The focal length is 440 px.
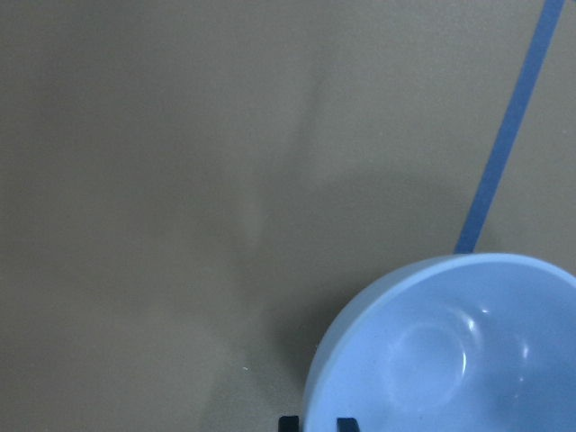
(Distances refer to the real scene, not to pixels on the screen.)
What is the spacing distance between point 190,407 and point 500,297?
5.93 inches

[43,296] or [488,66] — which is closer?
[43,296]

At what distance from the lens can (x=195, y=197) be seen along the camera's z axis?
195 millimetres

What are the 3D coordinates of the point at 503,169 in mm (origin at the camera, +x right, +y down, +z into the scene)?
(88, -23, 219)

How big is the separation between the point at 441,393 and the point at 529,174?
4.61 inches

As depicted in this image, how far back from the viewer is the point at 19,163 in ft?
0.595

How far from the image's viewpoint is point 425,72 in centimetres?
20.7

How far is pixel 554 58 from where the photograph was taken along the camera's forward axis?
8.58 inches

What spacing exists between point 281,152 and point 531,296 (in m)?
0.125

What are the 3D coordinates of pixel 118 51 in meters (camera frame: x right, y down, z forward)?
(-0.087, -0.069, 0.184)

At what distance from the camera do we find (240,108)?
194 millimetres

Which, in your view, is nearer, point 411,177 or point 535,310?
point 535,310

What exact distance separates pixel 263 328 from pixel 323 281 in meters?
0.036

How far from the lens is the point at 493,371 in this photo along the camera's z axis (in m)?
0.206

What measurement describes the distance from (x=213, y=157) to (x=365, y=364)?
0.115 metres

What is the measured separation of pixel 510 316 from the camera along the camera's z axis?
19.6 cm

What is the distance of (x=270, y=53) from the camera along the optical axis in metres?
0.194

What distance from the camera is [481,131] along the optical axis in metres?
0.215

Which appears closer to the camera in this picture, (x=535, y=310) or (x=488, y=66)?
(x=535, y=310)

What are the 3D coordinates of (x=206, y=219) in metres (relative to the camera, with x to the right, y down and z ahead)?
(-0.054, 0.001, 0.197)

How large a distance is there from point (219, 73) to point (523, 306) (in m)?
0.167
